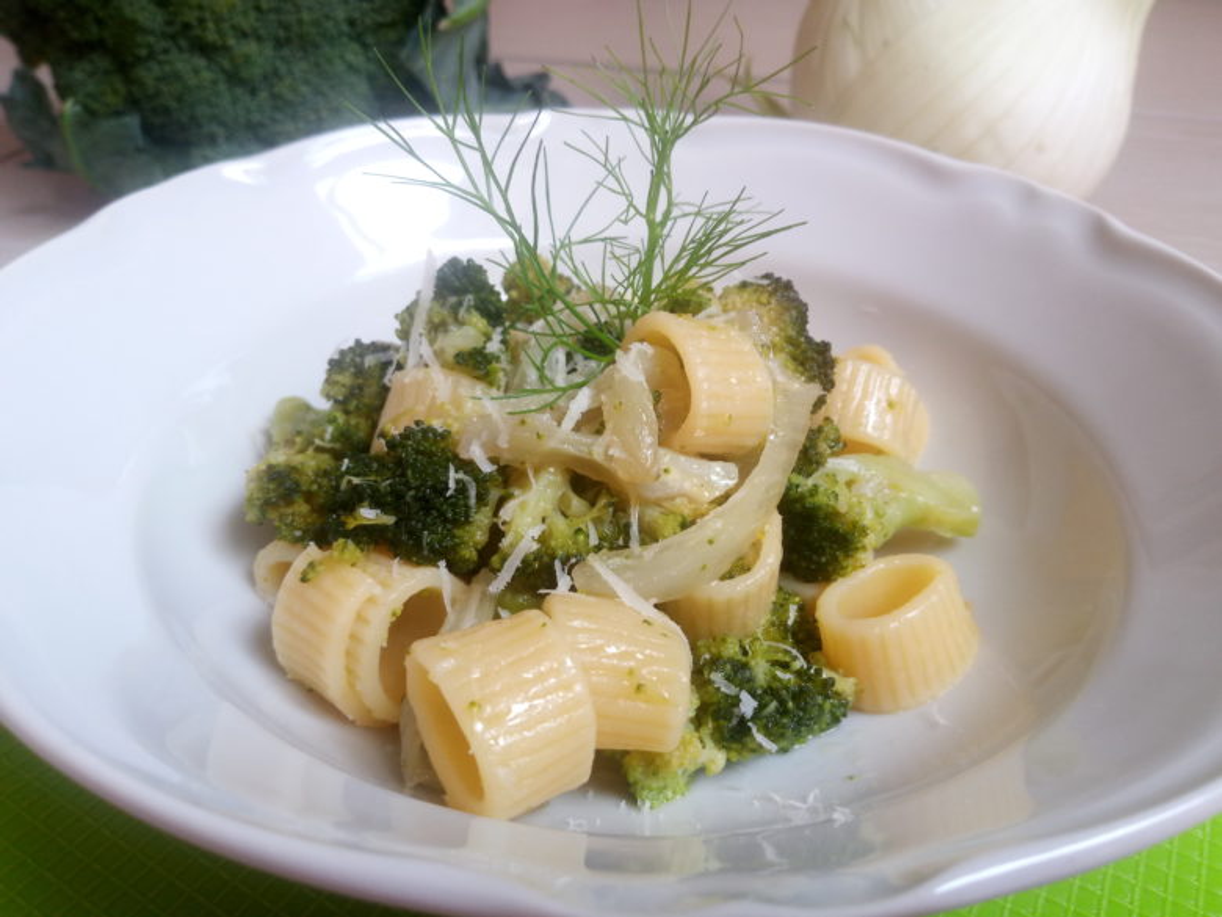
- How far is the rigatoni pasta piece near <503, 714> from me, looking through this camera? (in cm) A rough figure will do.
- 21 cm
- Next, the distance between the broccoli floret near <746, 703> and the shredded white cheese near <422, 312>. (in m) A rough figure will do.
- 0.08 m
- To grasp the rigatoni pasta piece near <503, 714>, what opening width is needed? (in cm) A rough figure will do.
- 2 cm
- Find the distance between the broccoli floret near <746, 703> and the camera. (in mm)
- 225 mm
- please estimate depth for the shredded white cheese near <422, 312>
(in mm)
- 257 mm
